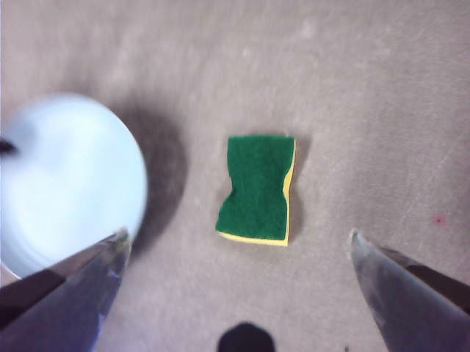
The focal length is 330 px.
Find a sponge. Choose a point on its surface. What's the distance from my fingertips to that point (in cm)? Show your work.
Where the fingertips would meet: at (240, 238), depth ≈ 13.4 cm
Sponge: at (253, 214), depth ≈ 29.4 cm
Forward = object depth − fingertip depth = 29.4 − 13.4 = 16.0 cm
Right of the fingertips ≈ 1.2 cm
Down from the fingertips ≈ 0.9 cm
Distance = √(forward² + right² + down²) = √(16.0² + 1.2² + 0.9²) = 16.1 cm
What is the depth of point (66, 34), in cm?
49.9
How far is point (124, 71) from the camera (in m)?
0.438
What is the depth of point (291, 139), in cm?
30.8
